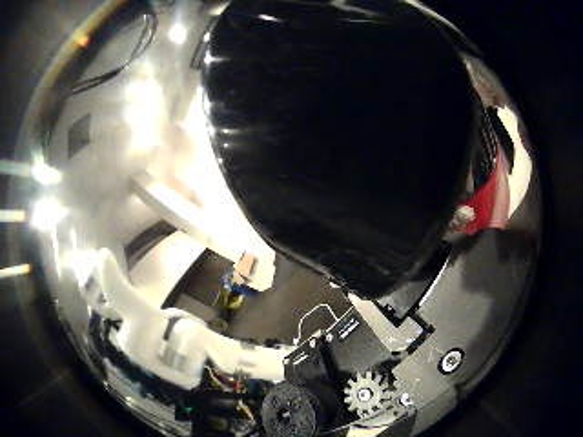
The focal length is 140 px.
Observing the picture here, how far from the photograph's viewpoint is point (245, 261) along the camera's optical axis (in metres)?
2.406

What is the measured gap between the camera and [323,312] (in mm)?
1091

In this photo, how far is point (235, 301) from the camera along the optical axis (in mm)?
3157

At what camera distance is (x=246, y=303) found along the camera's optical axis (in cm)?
288.1

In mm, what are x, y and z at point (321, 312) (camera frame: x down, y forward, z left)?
(911, 1107, -299)

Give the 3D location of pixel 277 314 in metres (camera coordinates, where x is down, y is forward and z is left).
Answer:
(1.391, 1.674, 0.165)

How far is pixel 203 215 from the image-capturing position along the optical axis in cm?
282.7

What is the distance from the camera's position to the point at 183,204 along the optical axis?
106.96 inches

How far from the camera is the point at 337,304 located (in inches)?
40.87

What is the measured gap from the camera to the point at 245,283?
2.357 metres

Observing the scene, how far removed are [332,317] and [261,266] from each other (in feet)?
6.316

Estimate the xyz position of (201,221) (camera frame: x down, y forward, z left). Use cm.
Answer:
(13.4, 270.7, 193.1)

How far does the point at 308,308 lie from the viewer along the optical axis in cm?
128.9
